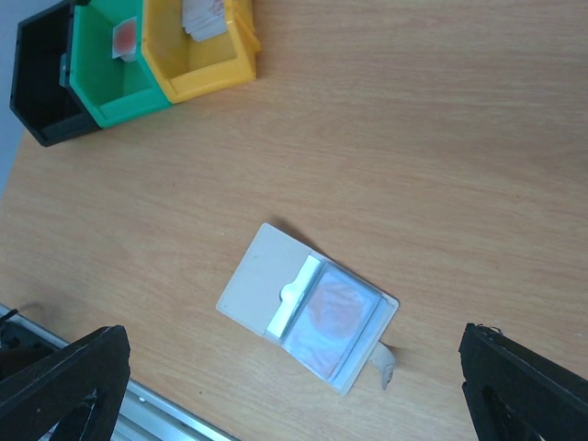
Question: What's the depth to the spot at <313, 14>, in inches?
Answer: Roughly 17.0 in

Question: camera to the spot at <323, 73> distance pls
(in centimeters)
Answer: Roughly 41.0 cm

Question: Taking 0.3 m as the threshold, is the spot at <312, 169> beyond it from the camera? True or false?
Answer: True

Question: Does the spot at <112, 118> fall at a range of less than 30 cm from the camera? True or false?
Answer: False

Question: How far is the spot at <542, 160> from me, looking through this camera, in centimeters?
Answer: Roughly 31.3 cm

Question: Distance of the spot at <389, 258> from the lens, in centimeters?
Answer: Roughly 34.8 cm

